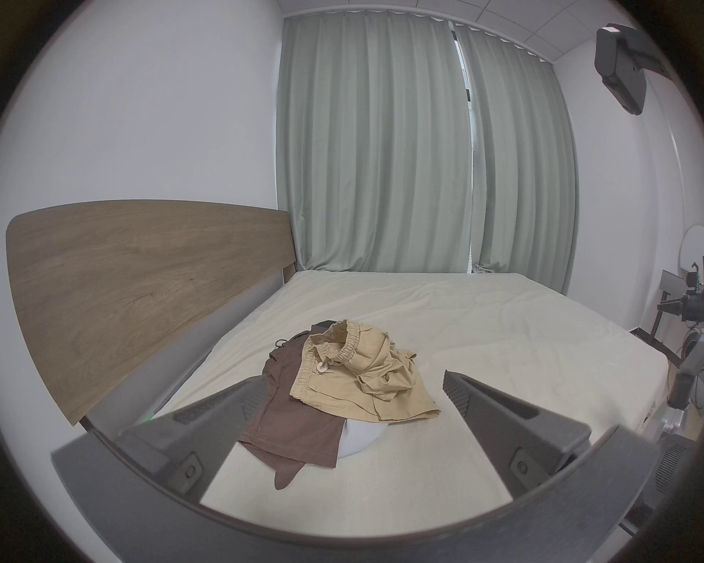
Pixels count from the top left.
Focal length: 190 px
### How far is it from the point at column 517, row 228 over to the point at column 257, row 165, in inches?
82

### Who's farther from the camera here, the point at column 257, row 165 or the point at column 393, row 394?
point at column 257, row 165

### Which is at a greater distance from the camera, the point at column 501, row 286 or the point at column 462, row 327?
point at column 501, row 286

### What's the camera's distance to the point at column 517, row 228, in inches?
52

### Tell me if the point at column 244, row 203 is nearer to the camera than 86 inches. Write 1 for yes and 0 for no.
1

### Give me the depth of the point at column 501, row 234. Measure in inches.
52

